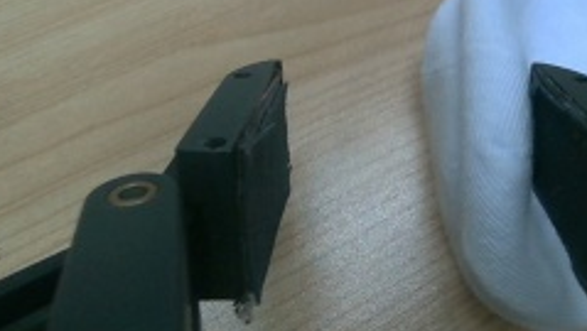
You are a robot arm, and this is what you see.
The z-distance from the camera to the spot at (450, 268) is 11.1 cm.
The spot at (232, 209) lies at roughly 7.9 cm from the camera.
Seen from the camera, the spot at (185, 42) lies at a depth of 13.9 cm.
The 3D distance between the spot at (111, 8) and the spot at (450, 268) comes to 10.8 cm.
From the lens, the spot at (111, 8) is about 14.5 cm away.
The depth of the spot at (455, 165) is 9.5 cm.
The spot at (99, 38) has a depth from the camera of 14.2 cm.
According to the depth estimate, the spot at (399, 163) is 12.1 cm from the camera.
